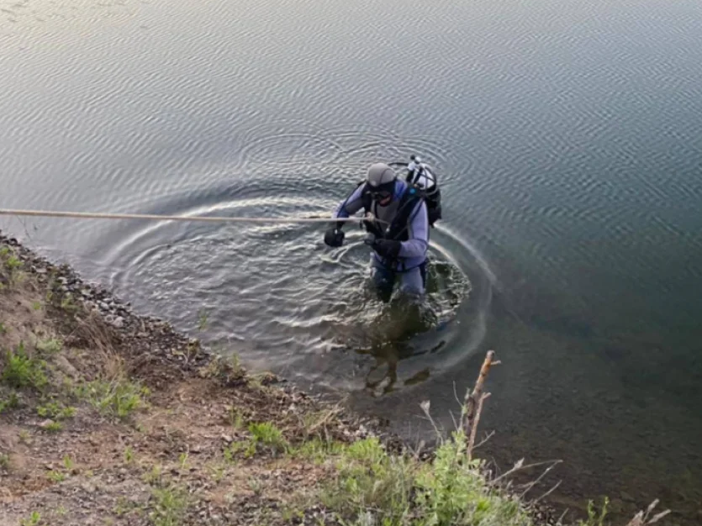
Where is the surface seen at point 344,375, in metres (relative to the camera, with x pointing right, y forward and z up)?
(-0.08, 9.94, -1.43)

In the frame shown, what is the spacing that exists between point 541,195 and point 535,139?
1944mm

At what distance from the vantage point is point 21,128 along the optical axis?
15.3 metres

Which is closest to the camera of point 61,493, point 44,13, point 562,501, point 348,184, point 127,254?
point 61,493

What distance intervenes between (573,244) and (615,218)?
120 centimetres

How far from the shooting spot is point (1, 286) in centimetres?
921

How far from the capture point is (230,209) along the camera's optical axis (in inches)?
517

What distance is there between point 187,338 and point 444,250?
439 cm

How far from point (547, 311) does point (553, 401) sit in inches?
77.2

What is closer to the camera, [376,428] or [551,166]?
[376,428]

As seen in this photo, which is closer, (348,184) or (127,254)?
(127,254)

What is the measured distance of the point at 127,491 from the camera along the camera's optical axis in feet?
19.7

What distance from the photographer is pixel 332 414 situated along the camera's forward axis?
8.86 m

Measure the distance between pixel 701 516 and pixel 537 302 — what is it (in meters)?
4.01

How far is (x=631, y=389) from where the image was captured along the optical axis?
10.0m

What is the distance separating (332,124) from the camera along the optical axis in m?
15.8

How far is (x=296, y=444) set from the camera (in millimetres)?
8017

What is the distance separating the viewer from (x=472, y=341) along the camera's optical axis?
10.6 meters

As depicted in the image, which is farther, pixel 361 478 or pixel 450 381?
pixel 450 381

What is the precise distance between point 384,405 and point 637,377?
3.47m

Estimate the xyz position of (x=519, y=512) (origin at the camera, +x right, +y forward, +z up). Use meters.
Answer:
(1.43, 6.57, -2.12)

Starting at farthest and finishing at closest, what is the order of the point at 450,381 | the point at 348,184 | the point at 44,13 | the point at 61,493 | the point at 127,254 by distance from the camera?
1. the point at 44,13
2. the point at 348,184
3. the point at 127,254
4. the point at 450,381
5. the point at 61,493

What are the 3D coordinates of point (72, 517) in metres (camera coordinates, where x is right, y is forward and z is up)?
(-1.96, 5.53, -1.79)
